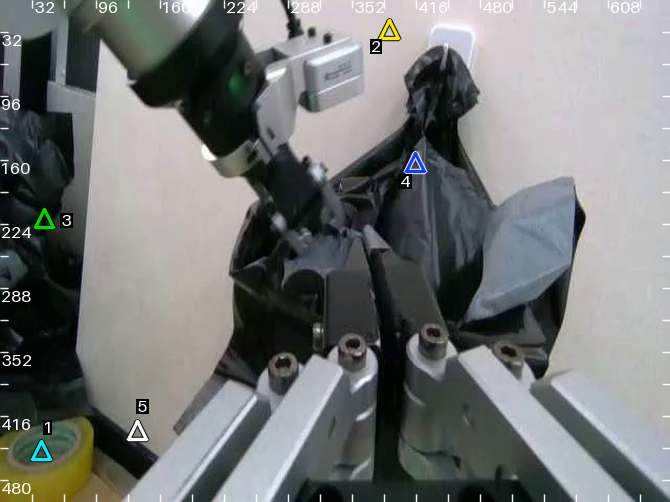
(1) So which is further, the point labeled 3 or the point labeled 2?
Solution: point labeled 3
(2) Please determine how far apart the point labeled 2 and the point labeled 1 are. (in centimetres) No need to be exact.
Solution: 71
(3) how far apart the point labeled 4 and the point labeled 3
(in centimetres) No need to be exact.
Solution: 78
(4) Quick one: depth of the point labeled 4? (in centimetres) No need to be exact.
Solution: 35
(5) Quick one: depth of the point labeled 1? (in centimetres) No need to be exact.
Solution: 54
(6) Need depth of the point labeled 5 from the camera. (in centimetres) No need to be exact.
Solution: 63
